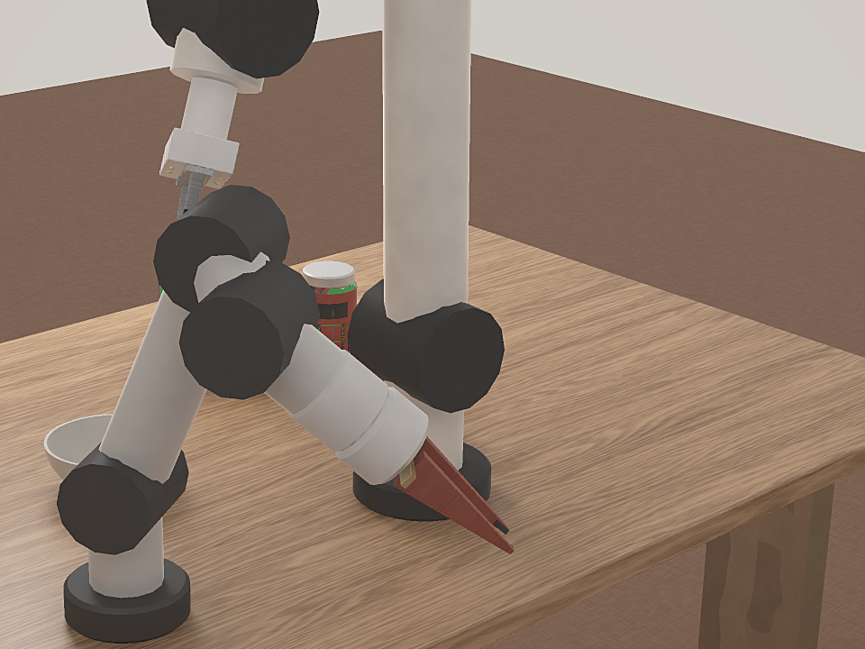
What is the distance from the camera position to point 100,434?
6.892 ft

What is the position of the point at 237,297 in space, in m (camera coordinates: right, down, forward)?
(-0.151, -0.021, 1.535)

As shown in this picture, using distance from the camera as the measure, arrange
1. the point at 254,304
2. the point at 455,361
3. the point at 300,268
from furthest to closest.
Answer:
the point at 300,268 → the point at 455,361 → the point at 254,304

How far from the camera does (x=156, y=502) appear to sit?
5.641 ft

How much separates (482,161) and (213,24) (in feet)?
16.094

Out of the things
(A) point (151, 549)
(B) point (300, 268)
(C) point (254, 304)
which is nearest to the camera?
(C) point (254, 304)

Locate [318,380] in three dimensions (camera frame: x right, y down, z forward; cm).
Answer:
(-9.1, 4.5, 157.9)

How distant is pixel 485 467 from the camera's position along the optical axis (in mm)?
2039

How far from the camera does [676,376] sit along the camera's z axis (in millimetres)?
2385

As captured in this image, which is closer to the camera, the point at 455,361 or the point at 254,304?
the point at 254,304

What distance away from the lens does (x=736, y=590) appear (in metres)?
3.354

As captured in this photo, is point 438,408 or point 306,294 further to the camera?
point 438,408

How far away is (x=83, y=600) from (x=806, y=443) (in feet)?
2.839

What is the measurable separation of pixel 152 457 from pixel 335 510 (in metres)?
0.347

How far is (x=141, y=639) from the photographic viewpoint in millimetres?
1750

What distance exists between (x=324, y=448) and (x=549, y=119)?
5.104 meters

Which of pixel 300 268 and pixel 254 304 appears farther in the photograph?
pixel 300 268

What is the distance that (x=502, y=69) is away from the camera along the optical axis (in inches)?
310.08

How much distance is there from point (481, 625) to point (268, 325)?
0.424 metres

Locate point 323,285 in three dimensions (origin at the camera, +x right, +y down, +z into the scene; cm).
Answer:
(-12.7, -4.6, 232.1)

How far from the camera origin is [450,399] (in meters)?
1.965

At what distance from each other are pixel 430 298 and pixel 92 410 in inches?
19.74

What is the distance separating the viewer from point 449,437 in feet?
6.574
